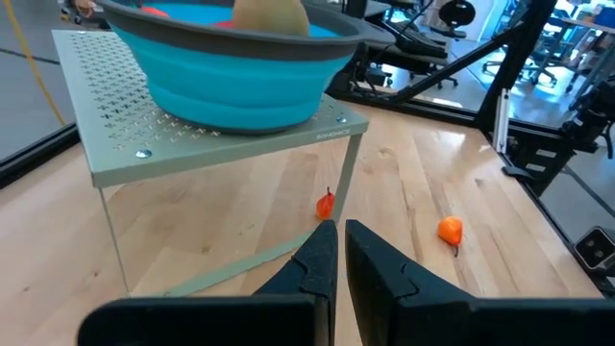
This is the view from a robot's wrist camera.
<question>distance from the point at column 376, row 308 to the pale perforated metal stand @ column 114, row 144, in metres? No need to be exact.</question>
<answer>0.20 metres.</answer>
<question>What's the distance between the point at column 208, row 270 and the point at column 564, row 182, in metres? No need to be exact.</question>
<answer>2.98 metres.</answer>
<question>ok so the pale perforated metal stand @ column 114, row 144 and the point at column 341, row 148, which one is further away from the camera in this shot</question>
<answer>The point at column 341, row 148.</answer>
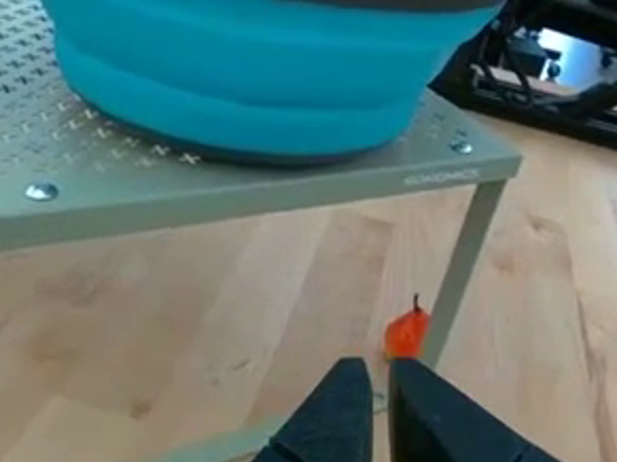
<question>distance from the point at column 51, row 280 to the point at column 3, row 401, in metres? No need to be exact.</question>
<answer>0.09 metres.</answer>
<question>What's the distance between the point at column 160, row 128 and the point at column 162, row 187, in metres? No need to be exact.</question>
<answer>0.02 metres.</answer>
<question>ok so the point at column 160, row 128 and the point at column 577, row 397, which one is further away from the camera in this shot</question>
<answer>The point at column 577, row 397.</answer>
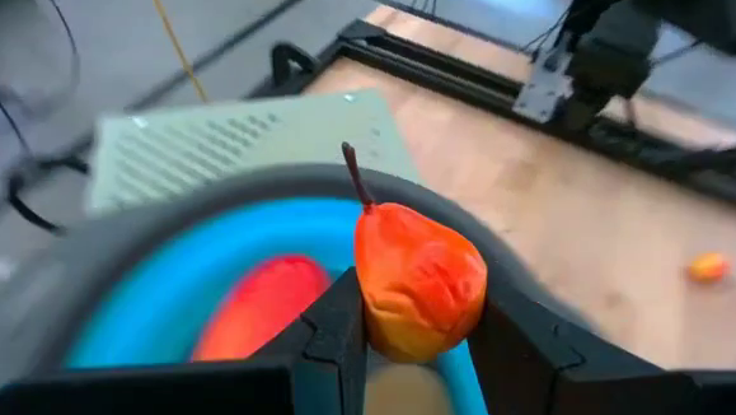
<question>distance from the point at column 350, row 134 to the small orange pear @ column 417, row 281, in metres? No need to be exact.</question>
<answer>0.27 metres.</answer>
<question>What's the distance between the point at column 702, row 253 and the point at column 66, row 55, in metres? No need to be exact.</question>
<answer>2.49 metres.</answer>
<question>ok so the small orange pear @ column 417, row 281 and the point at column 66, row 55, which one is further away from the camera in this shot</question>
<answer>The point at column 66, row 55.</answer>
